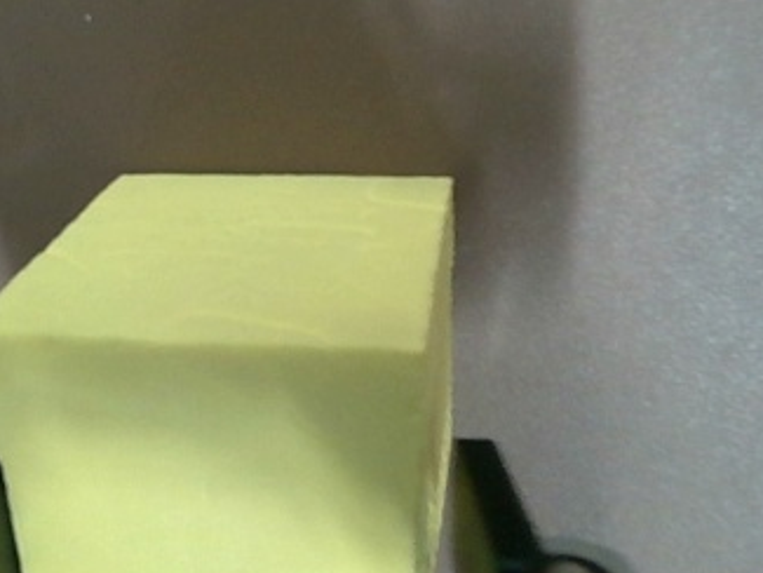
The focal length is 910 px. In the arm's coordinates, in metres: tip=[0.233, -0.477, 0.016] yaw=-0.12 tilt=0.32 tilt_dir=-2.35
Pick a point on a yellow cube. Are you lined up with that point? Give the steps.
Yellow cube: pixel (224, 442)
Where the gripper would land: (246, 502)
Gap right in the image: about 0.007 m, after correcting for the viewing angle (in raw pixels, the point is left of the landing spot)
Gap up in the image: about 0.038 m
Image right, in the arm's axes = (cos(yaw), sin(yaw)) = (cos(-0.12), sin(-0.12)) = (0.993, -0.120)
Image up, in the arm's axes = (-sin(yaw), cos(yaw)) = (0.120, 0.993)
Move = gap right * image right + gap up * image up = 0.007 * (0.993, -0.120) + 0.038 * (0.120, 0.993) = (0.012, 0.037) m
Target = tip + move = (0.233, -0.477) + (0.012, 0.037) = (0.245, -0.440) m
Length of the move = sqrt(0.012^2 + 0.037^2) = 0.039 m
Lined up (within 0.02 m)? 0.039 >= 0.02, so no
